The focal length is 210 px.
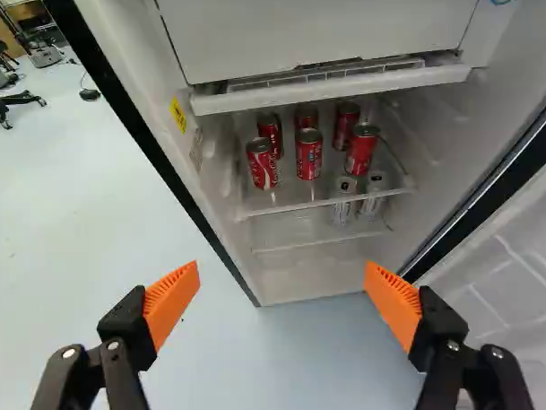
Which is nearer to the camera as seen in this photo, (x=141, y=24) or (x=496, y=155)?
(x=141, y=24)

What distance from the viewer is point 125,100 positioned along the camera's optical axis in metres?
0.20

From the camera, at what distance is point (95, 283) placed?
0.82 meters

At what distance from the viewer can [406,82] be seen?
257 mm

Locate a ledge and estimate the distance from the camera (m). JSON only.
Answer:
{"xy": [329, 90], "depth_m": 0.263}

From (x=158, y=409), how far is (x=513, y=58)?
99.7cm

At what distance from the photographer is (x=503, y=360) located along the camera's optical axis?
8.3 cm

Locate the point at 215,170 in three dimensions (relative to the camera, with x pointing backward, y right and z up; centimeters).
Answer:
(-35.9, -9.3, 5.4)

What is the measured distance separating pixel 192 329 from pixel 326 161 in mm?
673

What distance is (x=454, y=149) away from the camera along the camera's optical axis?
34.1cm

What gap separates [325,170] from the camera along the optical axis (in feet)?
1.94

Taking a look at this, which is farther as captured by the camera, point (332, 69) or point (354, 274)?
point (354, 274)

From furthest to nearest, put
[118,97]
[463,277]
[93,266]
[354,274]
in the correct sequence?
[93,266] → [354,274] → [463,277] → [118,97]

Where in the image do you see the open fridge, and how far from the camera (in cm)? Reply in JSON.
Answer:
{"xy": [310, 285], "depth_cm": 70.4}

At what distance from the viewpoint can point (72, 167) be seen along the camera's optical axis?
1.36 m

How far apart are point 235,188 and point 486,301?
0.47 m

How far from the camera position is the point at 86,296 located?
2.594 feet

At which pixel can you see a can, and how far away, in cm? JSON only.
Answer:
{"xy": [262, 164], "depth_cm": 44.5}

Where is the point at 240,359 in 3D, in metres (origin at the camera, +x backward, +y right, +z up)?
(-0.609, -0.095, -0.460)
